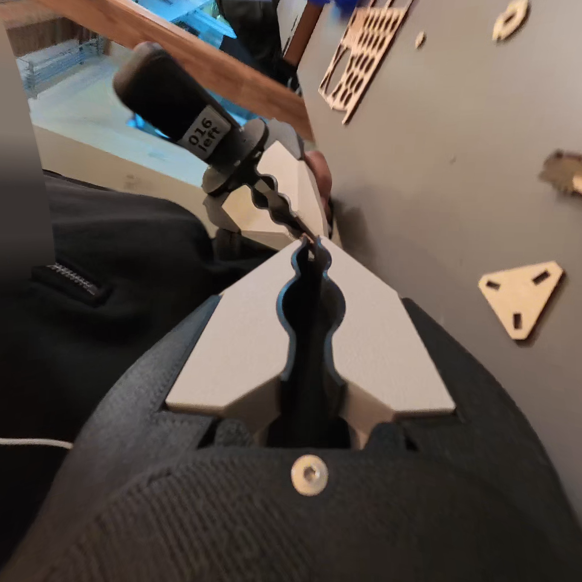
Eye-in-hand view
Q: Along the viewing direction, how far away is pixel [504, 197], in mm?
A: Approx. 123 mm.
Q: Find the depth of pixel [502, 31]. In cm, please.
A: Approx. 13.8 cm.
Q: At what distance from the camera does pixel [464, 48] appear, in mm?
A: Approx. 165 mm.
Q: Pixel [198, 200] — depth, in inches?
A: Approx. 162.4 in.
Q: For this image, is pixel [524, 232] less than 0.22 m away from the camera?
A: Yes.
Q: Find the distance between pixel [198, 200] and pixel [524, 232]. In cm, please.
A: Approx. 441.1 cm.
